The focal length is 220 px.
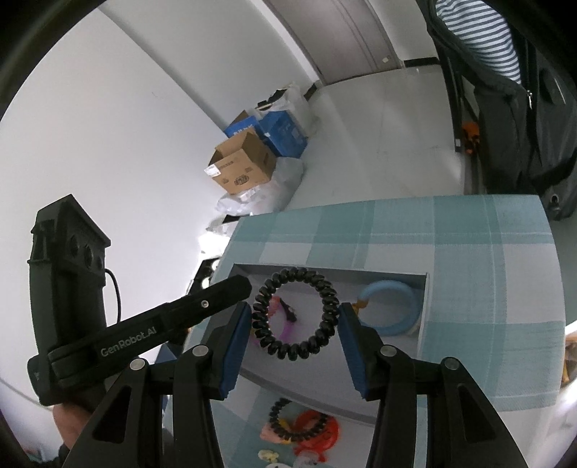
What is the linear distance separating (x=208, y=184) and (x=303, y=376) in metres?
1.090

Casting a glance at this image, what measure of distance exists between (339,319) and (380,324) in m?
0.082

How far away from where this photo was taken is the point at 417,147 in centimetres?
80.9

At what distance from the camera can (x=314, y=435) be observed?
13.2cm

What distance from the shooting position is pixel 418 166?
2.483ft

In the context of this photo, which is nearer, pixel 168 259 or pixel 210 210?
pixel 168 259

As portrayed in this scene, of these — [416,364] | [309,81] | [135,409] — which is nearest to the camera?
[135,409]

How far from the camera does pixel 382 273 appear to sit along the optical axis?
0.139 metres

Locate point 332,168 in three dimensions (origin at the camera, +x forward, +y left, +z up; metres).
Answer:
(1.021, -0.185, 0.396)

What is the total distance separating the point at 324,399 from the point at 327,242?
16.9 cm

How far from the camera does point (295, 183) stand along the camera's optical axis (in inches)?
41.44

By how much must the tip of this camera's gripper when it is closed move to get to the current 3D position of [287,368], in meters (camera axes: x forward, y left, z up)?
(0.065, 0.007, -0.078)

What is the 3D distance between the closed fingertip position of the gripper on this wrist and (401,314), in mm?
98

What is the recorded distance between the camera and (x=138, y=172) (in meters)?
0.761

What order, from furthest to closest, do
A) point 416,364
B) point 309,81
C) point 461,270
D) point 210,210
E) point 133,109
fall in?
point 309,81
point 210,210
point 133,109
point 461,270
point 416,364

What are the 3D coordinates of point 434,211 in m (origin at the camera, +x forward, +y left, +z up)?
(0.200, -0.148, 0.041)

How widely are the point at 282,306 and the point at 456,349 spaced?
0.558 ft

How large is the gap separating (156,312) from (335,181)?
3.151 ft

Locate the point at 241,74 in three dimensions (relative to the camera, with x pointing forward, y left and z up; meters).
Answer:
(1.144, 0.365, 1.210)

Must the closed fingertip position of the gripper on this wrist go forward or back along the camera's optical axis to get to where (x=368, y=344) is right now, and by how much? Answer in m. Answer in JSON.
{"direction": "back", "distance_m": 0.048}

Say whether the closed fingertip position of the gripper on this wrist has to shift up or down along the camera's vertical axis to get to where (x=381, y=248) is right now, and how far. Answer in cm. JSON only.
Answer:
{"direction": "up", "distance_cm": 3.8}

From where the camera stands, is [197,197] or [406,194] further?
[197,197]

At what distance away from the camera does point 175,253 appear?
95.7 cm

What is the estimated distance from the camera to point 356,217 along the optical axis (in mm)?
254

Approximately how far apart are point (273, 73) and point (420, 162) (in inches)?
55.75

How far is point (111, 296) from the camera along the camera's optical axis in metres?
0.711
